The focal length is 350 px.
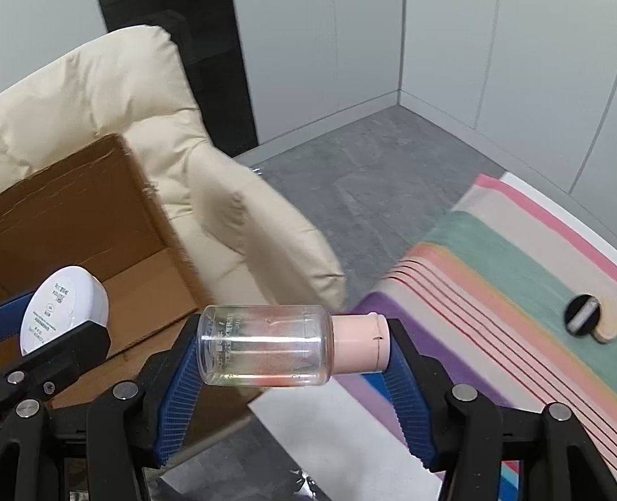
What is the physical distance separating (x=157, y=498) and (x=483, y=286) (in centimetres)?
68.0

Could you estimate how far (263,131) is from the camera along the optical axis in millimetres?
1210

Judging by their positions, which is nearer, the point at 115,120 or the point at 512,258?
the point at 512,258

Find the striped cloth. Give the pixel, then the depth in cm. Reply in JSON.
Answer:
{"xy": [516, 273], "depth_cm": 40.2}

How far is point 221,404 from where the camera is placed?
291 mm

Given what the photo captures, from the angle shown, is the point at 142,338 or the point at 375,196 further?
the point at 375,196

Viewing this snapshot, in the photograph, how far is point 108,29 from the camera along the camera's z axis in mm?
655

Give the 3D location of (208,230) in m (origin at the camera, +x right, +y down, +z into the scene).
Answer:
(-0.152, -0.030, 0.519)

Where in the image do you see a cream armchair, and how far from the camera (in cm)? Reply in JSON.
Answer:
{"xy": [108, 103], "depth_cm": 45.9}

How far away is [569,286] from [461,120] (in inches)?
43.37

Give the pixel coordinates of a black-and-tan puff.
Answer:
(592,317)

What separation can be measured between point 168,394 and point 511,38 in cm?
130.3

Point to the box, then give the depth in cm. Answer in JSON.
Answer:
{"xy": [64, 239], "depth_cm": 39.0}

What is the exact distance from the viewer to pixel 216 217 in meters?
0.48

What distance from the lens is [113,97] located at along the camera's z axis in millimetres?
457

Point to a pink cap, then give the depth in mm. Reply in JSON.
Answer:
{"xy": [360, 343], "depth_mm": 102}

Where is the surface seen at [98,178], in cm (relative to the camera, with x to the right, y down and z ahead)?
(-26.1, -8.8, 37.0)

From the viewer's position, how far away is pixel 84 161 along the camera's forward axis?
13.49 inches

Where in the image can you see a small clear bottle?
[264, 345]

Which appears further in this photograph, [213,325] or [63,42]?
[63,42]

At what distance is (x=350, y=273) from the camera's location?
0.97 meters

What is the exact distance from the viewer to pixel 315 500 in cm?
60.9

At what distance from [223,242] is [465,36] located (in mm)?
1170
